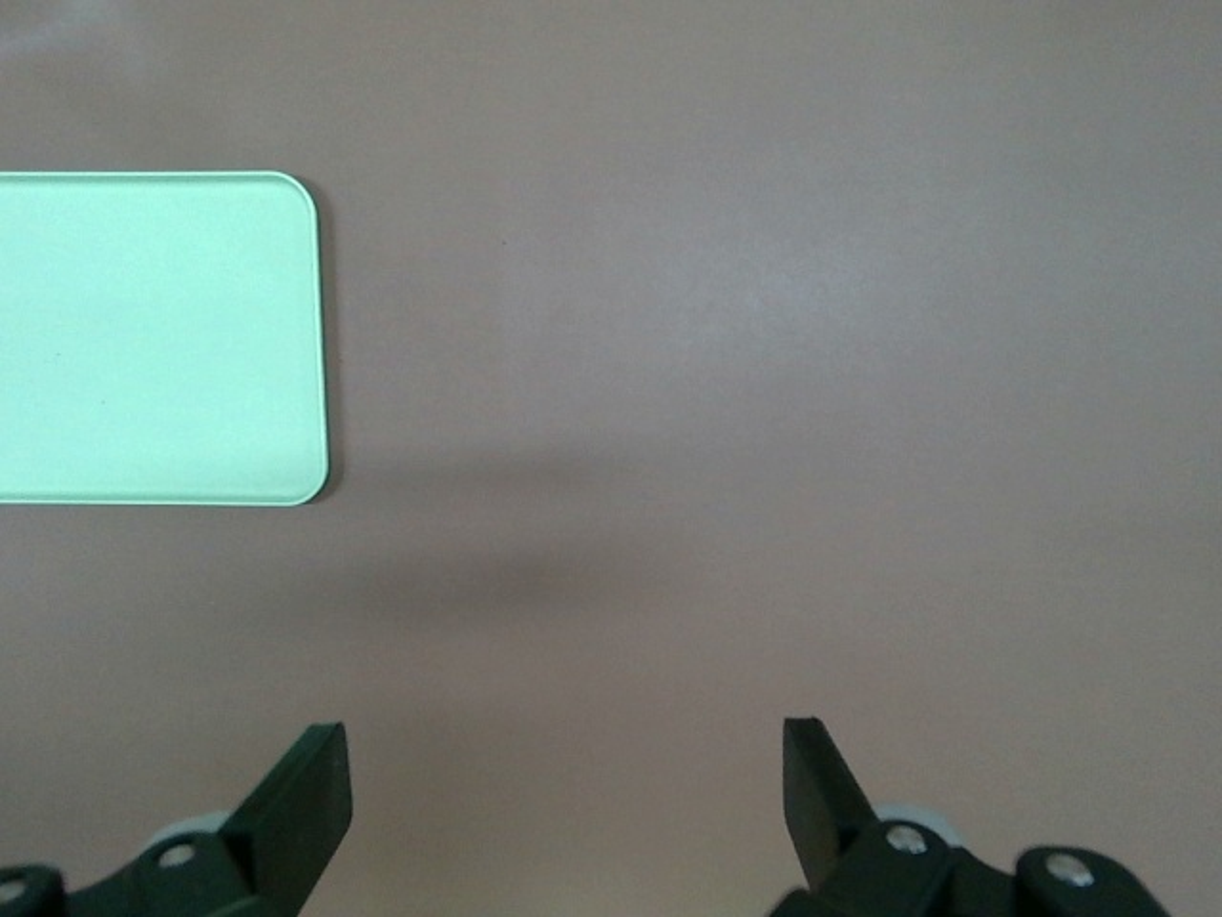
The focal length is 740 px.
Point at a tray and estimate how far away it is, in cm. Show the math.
Pixel: (163, 319)
Opposite edges: (164, 174), (164, 503)
Span in pixels = 503 - 174 = 329 px
Real span ~ 26.7 cm
Depth = focal length * real span / span in pixels = 740 * 26.7 / 329 = 60.1 cm
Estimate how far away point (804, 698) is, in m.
0.626
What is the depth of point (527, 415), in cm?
60.3
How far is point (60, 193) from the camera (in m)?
0.587
